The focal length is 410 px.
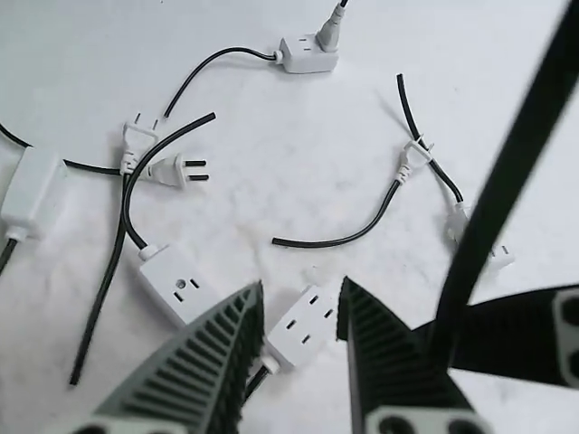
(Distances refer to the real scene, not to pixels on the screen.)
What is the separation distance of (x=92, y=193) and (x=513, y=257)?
0.982 ft

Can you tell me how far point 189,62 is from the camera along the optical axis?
0.355 m

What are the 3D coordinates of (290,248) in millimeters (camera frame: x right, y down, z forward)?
(1, 21, 288)

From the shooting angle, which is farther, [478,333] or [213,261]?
[213,261]

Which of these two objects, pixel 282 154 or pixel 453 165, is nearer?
pixel 282 154

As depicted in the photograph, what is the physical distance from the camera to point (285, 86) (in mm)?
361

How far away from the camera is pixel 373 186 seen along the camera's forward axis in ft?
1.070

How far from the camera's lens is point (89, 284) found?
252 millimetres

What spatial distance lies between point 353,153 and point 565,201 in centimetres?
19.4

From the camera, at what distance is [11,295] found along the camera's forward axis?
241 mm

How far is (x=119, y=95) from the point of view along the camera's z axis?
1.064ft

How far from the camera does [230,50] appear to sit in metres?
0.362

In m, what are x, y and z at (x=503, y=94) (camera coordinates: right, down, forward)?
(0.214, -0.124, 0.411)

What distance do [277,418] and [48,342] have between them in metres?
0.137

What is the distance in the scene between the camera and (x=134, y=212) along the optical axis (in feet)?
0.917

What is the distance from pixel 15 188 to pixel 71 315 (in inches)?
3.19

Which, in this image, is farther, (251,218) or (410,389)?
(251,218)
